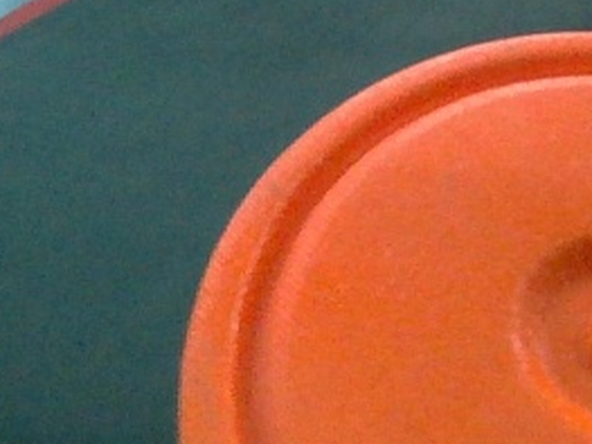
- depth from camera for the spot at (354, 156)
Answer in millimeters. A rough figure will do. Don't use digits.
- Seventy-four millimetres.
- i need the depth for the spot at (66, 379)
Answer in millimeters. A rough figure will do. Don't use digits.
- Four hundred seventy-one millimetres.
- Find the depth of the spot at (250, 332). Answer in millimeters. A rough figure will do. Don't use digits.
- Seventy-four millimetres.
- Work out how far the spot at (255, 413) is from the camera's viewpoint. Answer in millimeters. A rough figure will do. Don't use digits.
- Seventy-two millimetres.
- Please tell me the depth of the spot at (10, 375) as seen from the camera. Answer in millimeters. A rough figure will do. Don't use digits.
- Four hundred eighty-three millimetres.
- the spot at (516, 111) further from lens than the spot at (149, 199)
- No.
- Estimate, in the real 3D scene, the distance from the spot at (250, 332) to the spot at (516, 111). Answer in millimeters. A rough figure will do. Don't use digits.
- Twenty-eight millimetres.
